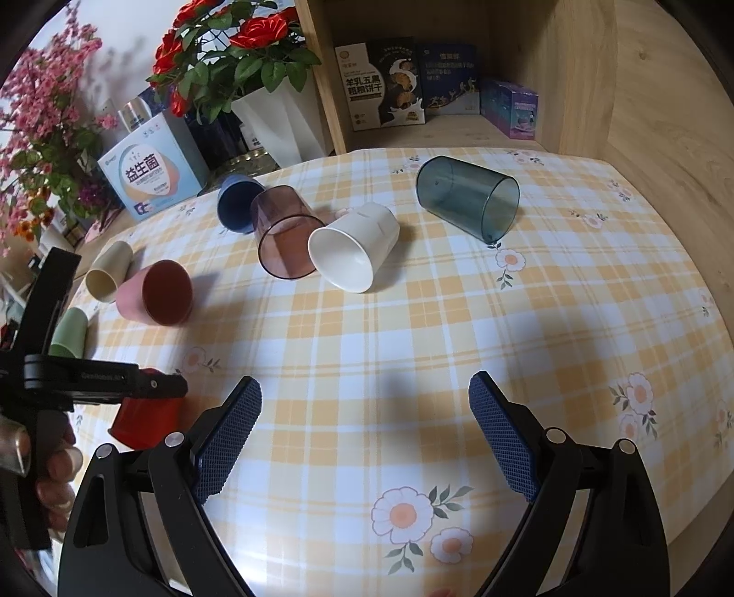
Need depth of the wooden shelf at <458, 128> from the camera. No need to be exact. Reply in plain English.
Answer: 0.51 m, roughly.
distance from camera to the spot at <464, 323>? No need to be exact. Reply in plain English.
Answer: The depth is 0.21 m.
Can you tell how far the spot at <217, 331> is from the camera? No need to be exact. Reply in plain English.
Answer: Maybe 0.25 m.
